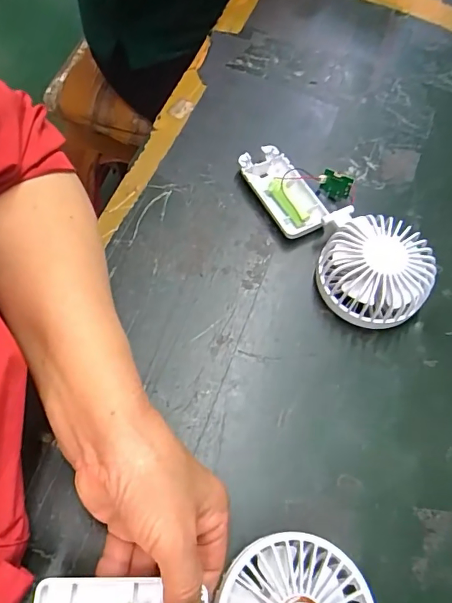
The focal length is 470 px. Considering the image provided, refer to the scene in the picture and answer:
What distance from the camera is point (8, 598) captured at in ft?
0.80

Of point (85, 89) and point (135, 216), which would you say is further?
point (85, 89)

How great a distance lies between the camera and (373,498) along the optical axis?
32.0 centimetres

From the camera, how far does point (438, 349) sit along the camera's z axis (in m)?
0.37

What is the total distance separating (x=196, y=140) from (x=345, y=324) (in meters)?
0.22

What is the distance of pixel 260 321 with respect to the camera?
0.37m

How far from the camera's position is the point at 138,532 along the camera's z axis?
231 mm

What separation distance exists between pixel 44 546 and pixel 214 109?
0.39 metres

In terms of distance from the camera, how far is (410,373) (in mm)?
359

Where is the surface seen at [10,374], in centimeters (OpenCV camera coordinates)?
(-10.6, 3.6, 23.1)

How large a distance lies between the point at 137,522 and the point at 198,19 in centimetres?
60.8

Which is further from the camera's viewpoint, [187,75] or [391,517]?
[187,75]

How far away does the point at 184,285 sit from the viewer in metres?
0.38

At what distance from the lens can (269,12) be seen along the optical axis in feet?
1.73

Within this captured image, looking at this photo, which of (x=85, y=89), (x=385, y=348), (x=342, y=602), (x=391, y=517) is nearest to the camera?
(x=342, y=602)

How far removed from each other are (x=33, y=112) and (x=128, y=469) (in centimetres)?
22.1

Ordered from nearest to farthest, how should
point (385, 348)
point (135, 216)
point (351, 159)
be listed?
point (385, 348) < point (135, 216) < point (351, 159)

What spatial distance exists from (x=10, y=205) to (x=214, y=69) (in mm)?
304

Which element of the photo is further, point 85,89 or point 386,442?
point 85,89

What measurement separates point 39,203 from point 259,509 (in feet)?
0.79

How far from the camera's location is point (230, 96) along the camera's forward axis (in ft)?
1.54

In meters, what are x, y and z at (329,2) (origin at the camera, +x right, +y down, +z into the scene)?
(0.121, -0.348, 0.544)

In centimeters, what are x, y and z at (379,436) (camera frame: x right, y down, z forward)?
(11.1, 9.7, 33.6)
